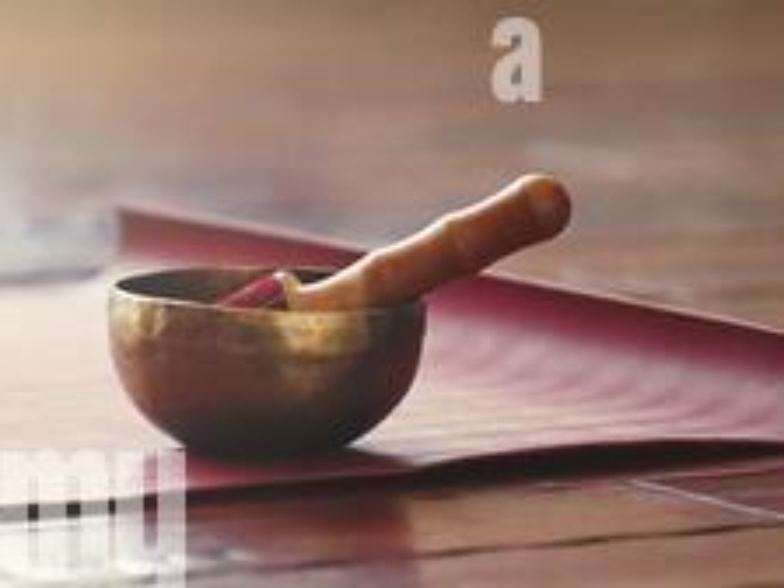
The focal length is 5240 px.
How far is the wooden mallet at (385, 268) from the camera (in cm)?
200.5
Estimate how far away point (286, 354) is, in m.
2.00
